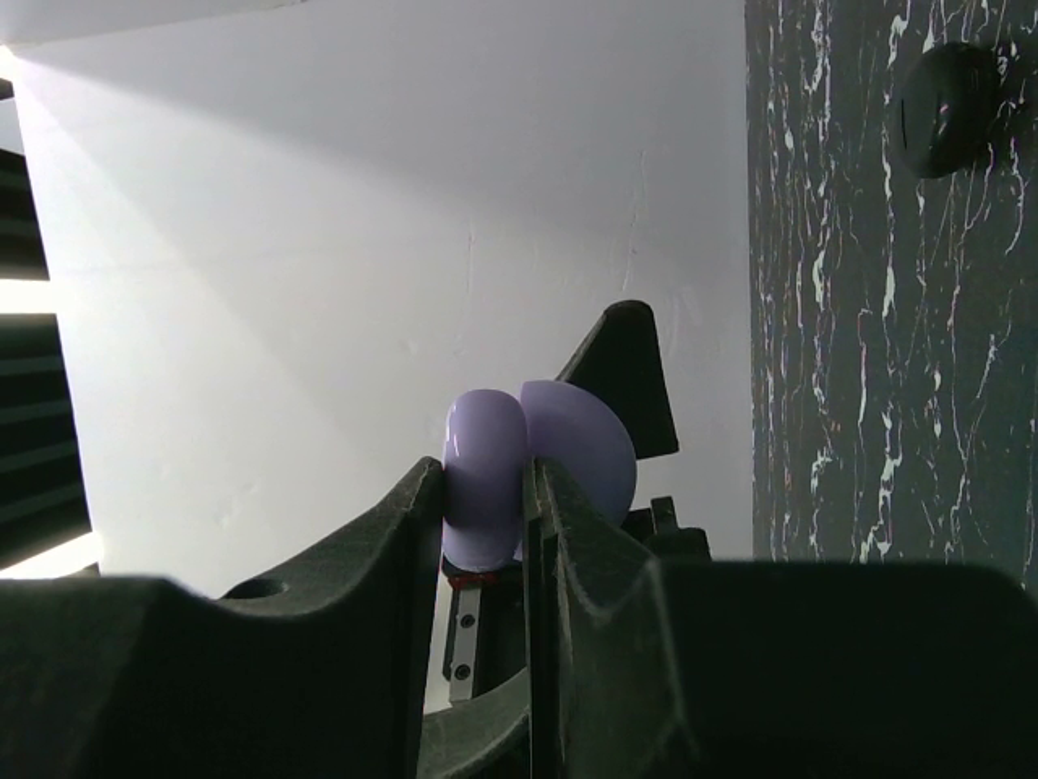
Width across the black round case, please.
around 39 millimetres
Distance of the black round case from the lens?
around 234 millimetres
